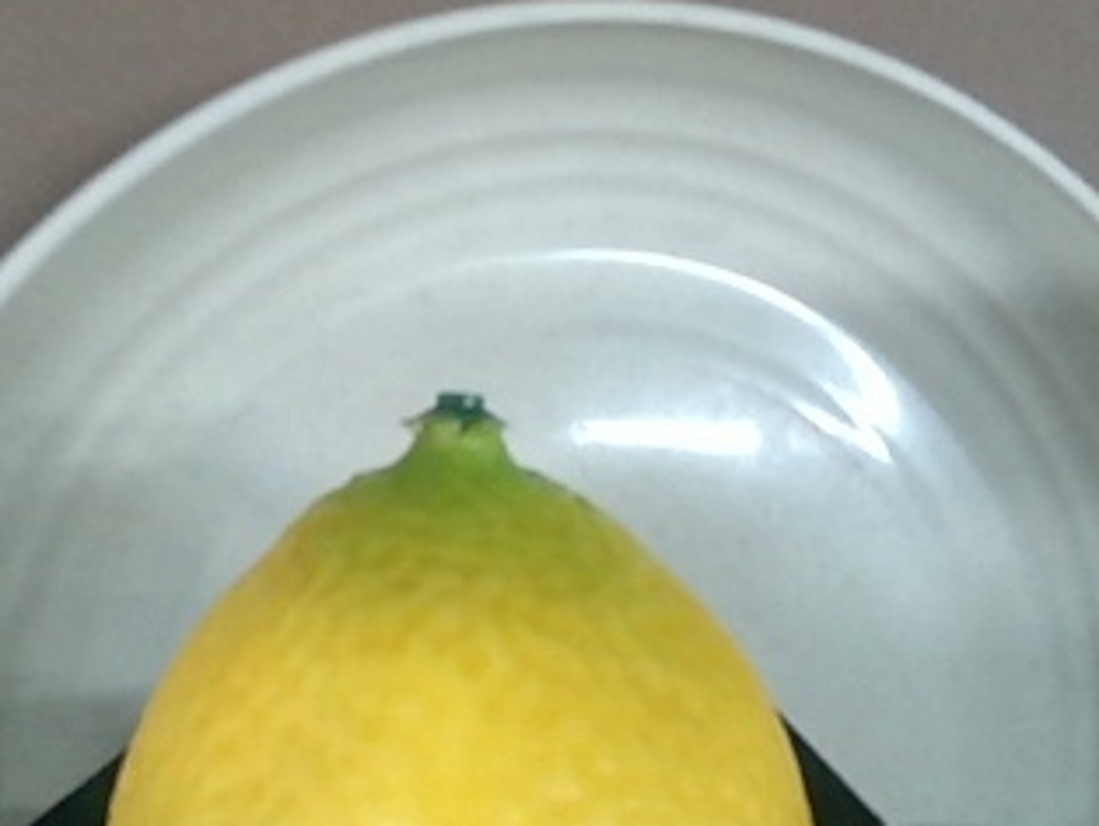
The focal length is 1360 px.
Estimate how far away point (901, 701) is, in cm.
19.1
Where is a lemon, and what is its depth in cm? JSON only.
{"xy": [460, 803], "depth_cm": 9.6}
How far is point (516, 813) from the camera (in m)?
0.096
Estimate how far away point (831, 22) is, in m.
0.204
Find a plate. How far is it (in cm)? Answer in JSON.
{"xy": [778, 295], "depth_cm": 18.8}
